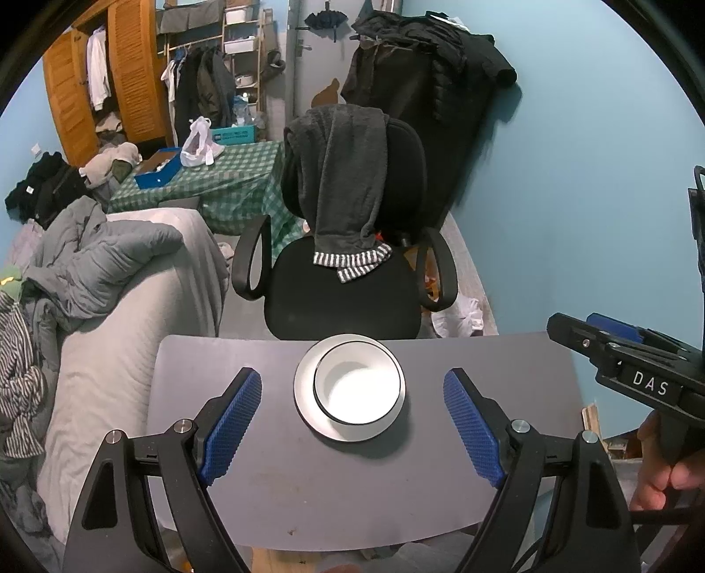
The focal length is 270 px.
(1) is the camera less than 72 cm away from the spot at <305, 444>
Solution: yep
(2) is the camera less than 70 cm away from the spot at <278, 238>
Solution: nope
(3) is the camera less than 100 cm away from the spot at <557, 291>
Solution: yep
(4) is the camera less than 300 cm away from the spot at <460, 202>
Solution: yep
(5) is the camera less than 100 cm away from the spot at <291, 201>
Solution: yep
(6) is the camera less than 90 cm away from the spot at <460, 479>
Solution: yep
